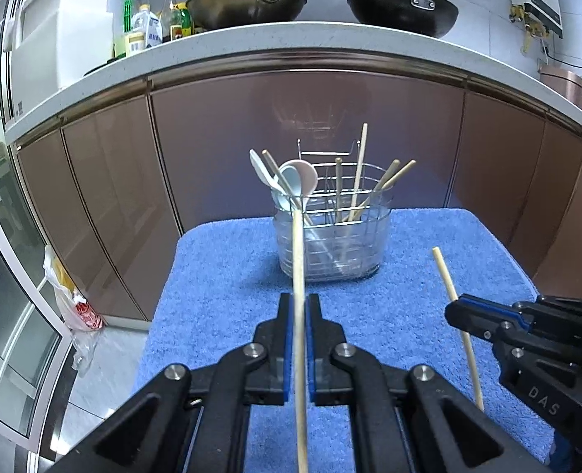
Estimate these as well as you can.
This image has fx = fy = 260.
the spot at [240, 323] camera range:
0.292 meters
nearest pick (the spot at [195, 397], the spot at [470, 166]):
the spot at [195, 397]
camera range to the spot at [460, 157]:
0.408 meters
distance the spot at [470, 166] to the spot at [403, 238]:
0.234 meters
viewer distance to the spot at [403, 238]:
0.401 meters
